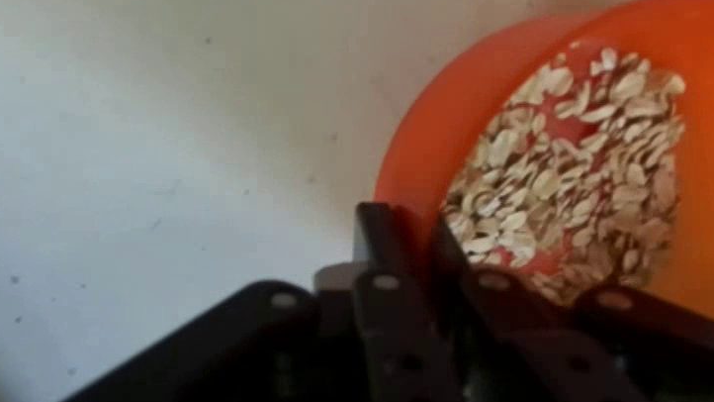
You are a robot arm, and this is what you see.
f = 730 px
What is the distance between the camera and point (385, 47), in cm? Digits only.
21.4
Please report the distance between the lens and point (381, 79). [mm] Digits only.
217
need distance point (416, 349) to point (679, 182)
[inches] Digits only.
5.5
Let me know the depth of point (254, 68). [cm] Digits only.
21.0
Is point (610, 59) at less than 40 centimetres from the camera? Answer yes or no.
yes
